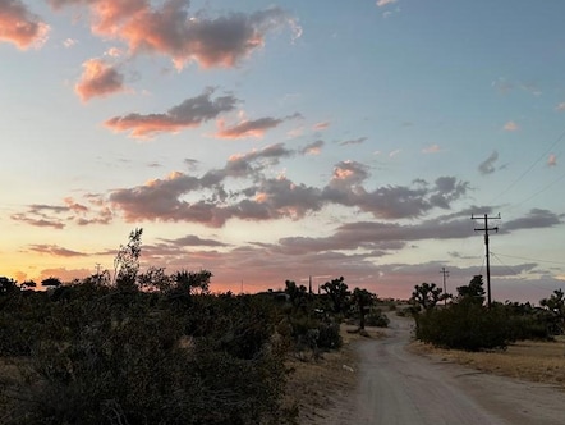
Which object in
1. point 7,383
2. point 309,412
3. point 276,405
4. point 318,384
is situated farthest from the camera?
point 318,384

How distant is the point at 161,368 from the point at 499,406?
13.1 m

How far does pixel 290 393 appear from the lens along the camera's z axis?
1607 centimetres

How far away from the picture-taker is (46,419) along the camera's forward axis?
626 cm

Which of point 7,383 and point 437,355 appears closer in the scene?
point 7,383

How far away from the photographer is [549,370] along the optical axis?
2684 cm

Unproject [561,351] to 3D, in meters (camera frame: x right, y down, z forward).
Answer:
(24.13, 12.14, 51.20)

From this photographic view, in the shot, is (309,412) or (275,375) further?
(309,412)

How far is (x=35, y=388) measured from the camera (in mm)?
6693

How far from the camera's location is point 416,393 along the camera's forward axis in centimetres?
1964

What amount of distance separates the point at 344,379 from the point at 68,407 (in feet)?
59.8

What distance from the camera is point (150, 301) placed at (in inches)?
333

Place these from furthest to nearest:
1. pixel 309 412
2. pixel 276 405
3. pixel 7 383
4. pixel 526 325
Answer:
pixel 526 325 → pixel 309 412 → pixel 276 405 → pixel 7 383

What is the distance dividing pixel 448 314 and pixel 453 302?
11.4 ft

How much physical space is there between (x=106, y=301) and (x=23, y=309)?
5.17 ft

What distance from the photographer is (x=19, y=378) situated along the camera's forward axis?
8451 millimetres

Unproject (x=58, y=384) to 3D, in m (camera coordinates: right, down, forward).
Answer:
(-2.73, 2.10, 6.67)

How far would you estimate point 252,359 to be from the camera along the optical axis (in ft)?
30.0

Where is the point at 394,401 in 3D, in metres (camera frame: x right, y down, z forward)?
(3.45, 5.86, 17.76)

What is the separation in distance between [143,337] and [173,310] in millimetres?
1607

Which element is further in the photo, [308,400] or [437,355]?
[437,355]

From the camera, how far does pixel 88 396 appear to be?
6.44 metres

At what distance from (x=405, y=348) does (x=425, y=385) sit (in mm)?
29890
